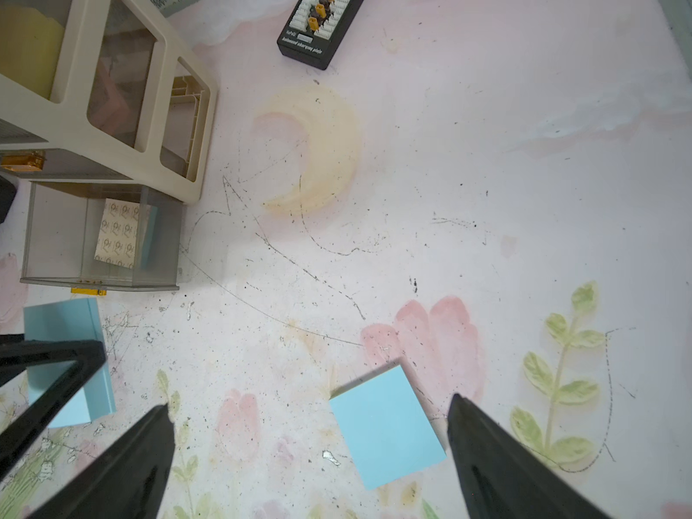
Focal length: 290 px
the black charging board at [302, 46] left or right of hand: Left.
forward end effector travel left to the black connector board at [319, 22]: 352 millimetres.
lateral move to align with the black connector board at [319, 22]: Right by 10 millimetres.
Camera frame vertical offset sign from the gripper axis for the black connector board at [319, 22]: Up.
forward distance from the fingertips along the tool axis to the black charging board at [302, 46]: 338 millimetres.
